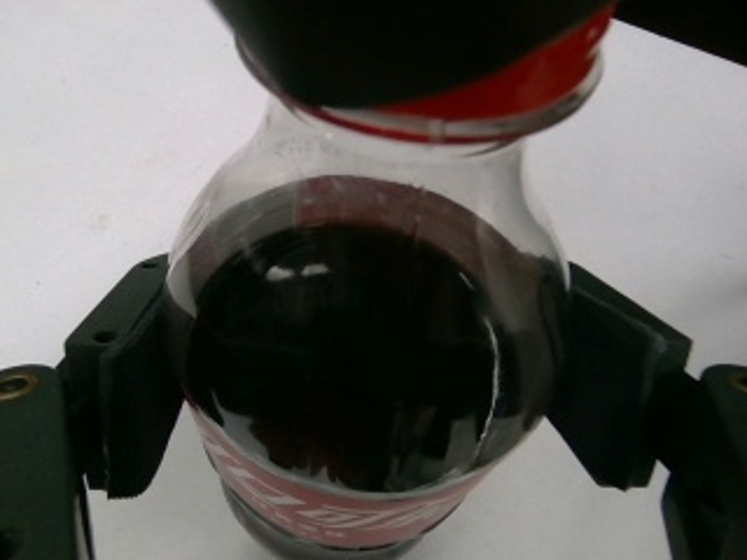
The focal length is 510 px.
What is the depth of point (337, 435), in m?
0.07
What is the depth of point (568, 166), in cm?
29.0
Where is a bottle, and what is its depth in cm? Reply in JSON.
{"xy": [365, 297], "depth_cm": 6.7}
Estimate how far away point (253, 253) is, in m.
0.07
